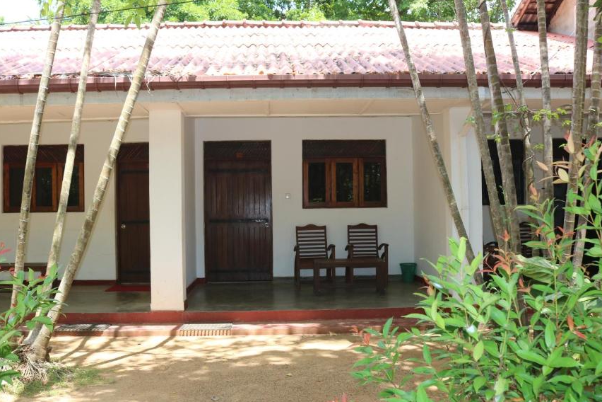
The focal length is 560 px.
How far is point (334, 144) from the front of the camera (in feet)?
32.5

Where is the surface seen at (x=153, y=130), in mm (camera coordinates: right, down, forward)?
(-1848, -881, 6989)

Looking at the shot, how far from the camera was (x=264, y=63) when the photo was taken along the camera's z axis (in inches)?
277

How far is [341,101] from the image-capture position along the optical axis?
6.83 m

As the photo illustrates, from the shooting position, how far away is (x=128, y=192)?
9.42 m

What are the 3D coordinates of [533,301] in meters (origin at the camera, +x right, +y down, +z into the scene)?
(0.75, 0.33, 1.83)

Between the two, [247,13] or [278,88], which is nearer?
[278,88]

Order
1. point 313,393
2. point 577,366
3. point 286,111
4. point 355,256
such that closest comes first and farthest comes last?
1. point 577,366
2. point 313,393
3. point 286,111
4. point 355,256

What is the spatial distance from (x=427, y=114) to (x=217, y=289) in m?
5.15

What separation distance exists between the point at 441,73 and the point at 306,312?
328 cm

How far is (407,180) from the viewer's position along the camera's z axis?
9.94 meters

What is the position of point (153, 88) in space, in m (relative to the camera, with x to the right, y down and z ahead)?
(-1.66, -1.26, 6.26)

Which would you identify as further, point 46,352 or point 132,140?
point 132,140

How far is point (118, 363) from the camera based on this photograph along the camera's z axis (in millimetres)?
5537

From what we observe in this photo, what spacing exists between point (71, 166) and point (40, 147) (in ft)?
15.7

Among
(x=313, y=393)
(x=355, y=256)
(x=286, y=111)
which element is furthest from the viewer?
(x=355, y=256)

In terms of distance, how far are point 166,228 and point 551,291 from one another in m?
5.72

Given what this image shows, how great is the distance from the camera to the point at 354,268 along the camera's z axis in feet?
31.2

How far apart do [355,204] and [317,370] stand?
194 inches

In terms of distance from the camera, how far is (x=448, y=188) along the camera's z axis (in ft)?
15.5

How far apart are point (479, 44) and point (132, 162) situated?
19.6ft

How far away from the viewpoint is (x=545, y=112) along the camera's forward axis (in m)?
4.09

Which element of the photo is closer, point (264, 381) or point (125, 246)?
point (264, 381)
